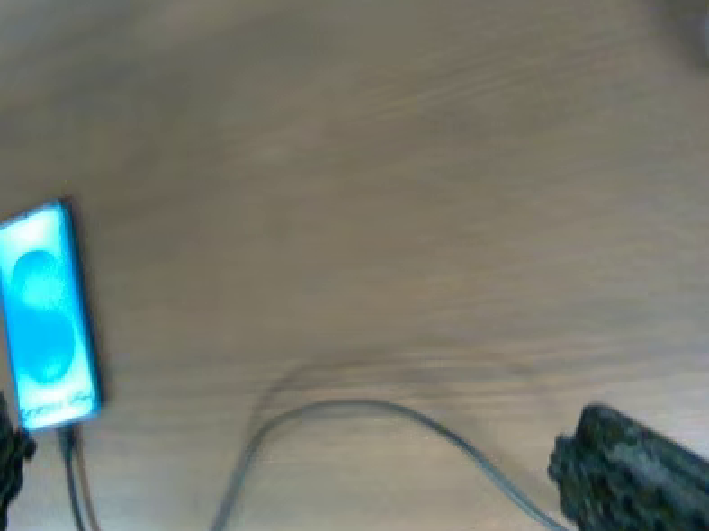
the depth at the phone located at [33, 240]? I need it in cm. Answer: ~44.7 cm
